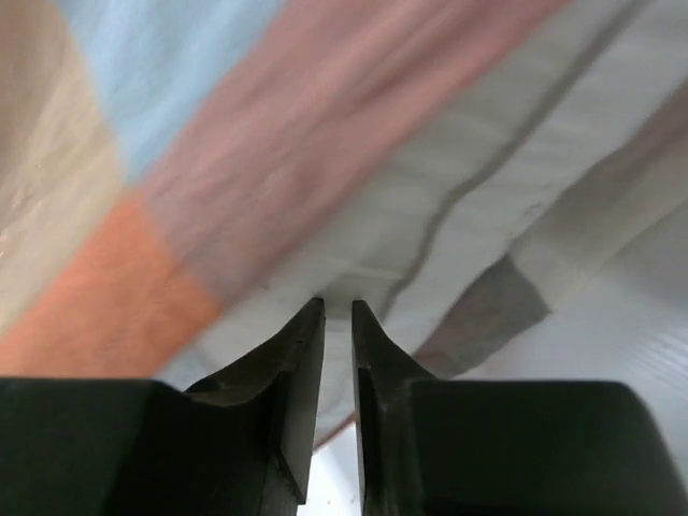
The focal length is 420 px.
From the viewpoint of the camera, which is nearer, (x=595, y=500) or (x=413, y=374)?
(x=595, y=500)

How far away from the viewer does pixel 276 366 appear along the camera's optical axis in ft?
0.28

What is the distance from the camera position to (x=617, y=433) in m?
0.03

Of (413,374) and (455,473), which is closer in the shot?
(455,473)

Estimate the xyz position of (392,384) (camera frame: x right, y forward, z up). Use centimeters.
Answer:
(0.7, 7.6, -2.3)

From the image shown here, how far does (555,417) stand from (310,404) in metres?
0.09

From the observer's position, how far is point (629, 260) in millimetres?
165

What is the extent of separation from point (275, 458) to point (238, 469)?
0.01 m

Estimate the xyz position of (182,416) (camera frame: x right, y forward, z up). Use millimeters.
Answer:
(-16, 38, -15)

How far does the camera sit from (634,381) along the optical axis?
0.549ft

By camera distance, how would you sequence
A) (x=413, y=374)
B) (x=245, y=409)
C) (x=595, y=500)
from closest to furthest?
(x=595, y=500)
(x=245, y=409)
(x=413, y=374)

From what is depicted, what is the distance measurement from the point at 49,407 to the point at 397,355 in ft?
0.23

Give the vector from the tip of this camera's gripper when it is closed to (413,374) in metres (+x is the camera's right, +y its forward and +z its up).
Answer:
(0.017, -0.067, -0.004)

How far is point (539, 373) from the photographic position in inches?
8.30

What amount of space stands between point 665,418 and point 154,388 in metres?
0.19

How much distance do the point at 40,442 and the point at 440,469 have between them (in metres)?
0.03

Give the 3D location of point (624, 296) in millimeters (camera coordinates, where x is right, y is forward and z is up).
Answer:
(109, 169, -17)

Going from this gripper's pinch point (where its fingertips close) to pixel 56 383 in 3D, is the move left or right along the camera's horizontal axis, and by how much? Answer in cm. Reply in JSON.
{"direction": "left", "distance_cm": 1.9}

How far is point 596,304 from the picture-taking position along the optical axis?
7.08 inches

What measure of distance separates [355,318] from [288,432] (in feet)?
0.16

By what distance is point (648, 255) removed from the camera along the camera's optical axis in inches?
6.24

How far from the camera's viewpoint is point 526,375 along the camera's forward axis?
0.719 ft

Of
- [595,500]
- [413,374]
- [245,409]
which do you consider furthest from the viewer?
[413,374]

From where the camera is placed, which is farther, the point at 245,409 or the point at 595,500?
the point at 245,409

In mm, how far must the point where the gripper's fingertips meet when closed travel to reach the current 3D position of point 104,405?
118

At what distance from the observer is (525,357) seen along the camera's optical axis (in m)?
0.22
